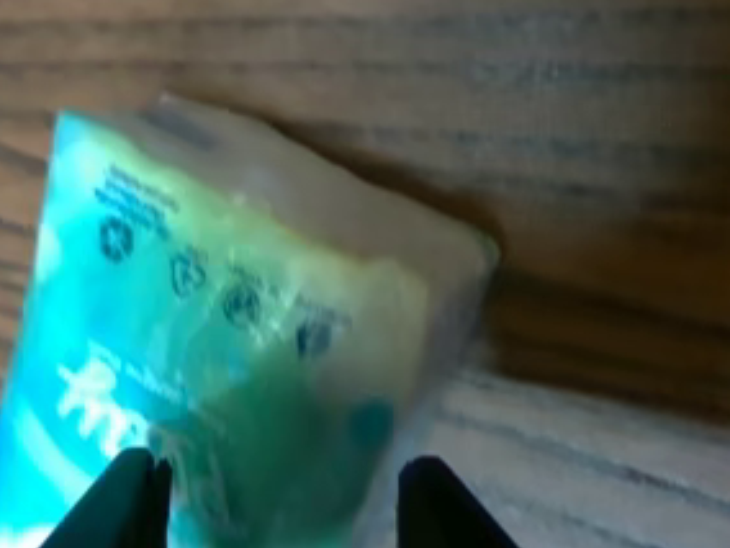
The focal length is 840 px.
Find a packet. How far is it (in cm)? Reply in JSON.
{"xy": [255, 294], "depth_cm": 8.9}
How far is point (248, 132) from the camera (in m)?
0.11
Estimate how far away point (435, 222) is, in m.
0.10
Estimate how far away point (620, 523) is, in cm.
10.8
